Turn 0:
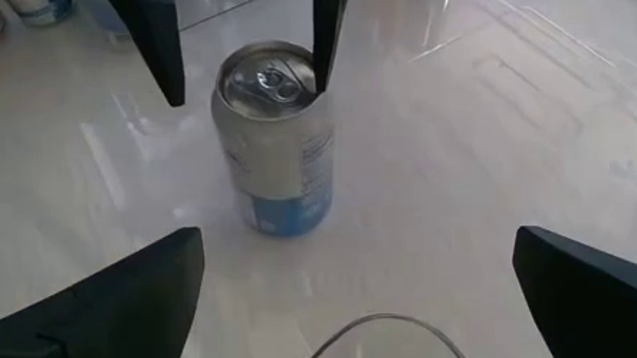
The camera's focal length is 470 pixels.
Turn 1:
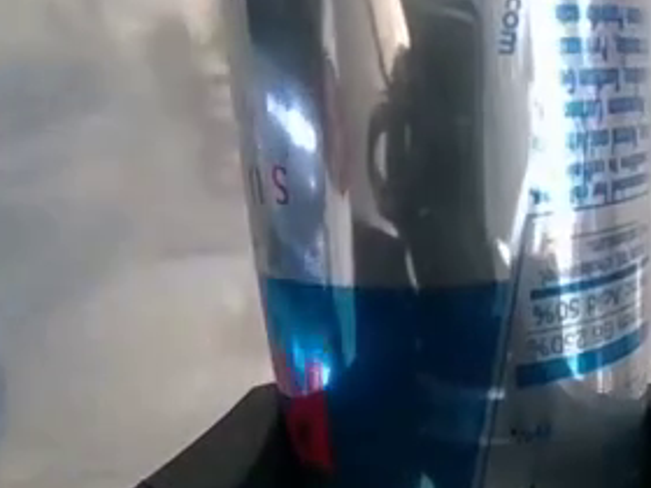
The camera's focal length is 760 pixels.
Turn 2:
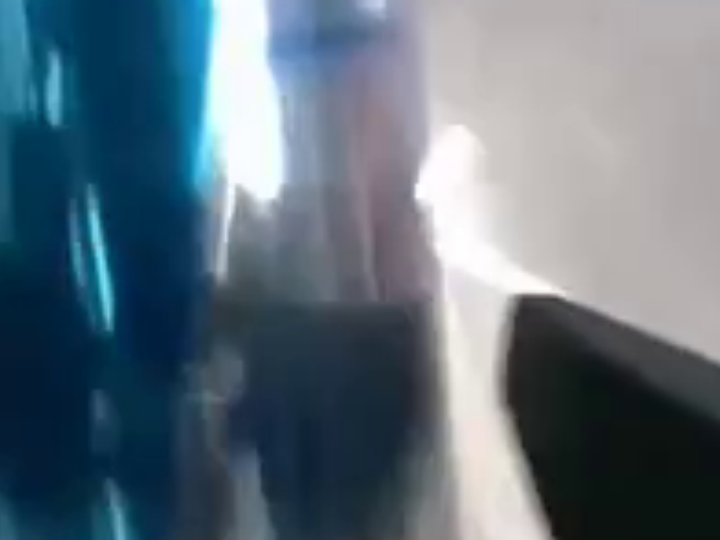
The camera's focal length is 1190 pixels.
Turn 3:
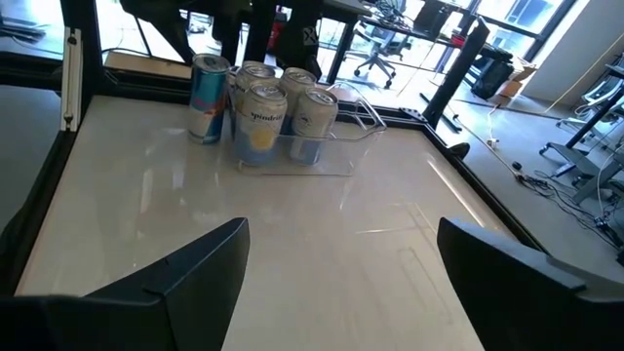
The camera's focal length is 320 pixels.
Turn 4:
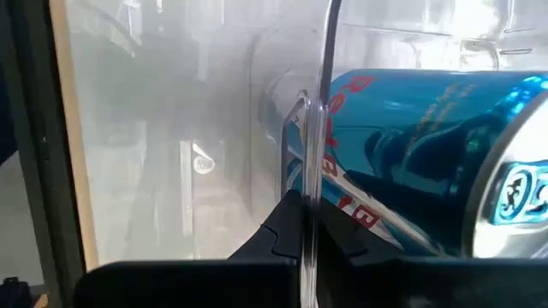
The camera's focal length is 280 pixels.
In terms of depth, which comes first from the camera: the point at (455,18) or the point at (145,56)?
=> the point at (145,56)
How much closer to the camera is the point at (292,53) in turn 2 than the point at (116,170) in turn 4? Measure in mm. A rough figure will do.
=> 79 millimetres
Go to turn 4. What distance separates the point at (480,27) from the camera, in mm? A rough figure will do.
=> 233 millimetres
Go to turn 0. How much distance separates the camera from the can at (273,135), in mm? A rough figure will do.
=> 230 millimetres
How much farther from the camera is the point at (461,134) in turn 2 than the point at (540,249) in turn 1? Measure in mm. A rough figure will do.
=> 204 millimetres
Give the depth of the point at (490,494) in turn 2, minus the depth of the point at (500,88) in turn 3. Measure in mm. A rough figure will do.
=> -4180 millimetres
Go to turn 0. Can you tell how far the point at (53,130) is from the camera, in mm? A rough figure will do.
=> 384 millimetres
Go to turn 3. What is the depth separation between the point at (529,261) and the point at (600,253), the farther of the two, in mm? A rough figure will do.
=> 2295 millimetres
